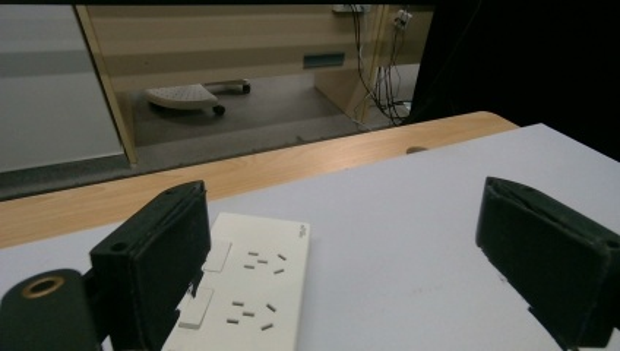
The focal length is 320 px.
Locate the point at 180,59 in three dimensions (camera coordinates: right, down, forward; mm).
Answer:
(-513, -460, 1248)

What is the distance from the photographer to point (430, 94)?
4.736 ft

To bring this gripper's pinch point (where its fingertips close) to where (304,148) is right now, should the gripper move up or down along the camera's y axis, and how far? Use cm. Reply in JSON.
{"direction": "up", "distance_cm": 4.8}

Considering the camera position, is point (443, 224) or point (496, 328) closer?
point (496, 328)

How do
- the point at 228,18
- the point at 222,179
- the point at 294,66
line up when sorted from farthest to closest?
the point at 294,66
the point at 228,18
the point at 222,179

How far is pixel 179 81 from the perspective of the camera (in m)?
1.298

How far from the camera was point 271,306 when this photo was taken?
0.223 m

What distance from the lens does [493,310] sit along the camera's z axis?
0.847ft

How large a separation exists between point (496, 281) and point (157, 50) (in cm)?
131.1

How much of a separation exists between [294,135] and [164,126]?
2.260 feet

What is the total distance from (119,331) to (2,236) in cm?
35.8

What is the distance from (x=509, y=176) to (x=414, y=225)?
0.597ft

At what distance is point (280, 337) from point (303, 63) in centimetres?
140.9

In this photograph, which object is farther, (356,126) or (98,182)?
(356,126)

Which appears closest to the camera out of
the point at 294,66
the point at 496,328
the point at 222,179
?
the point at 496,328

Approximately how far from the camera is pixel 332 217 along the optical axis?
0.331m

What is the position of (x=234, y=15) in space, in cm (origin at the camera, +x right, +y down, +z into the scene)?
(-29.5, -62.4, 122.8)

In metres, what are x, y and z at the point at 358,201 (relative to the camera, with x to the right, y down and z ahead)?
(0.054, 0.028, 0.355)

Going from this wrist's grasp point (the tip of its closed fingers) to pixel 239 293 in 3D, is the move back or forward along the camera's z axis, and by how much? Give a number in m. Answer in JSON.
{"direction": "forward", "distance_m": 0.114}

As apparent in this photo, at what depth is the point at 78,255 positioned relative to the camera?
270mm

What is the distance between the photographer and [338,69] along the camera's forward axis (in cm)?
155.9

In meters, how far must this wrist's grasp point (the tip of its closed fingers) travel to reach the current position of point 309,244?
0.166

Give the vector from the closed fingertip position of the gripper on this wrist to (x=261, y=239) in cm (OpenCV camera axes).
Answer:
(-5.1, 4.6, 15.4)

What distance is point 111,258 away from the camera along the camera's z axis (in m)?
0.058

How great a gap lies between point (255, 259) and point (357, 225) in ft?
0.386

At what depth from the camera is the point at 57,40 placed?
3.376ft

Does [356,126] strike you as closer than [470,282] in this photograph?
No
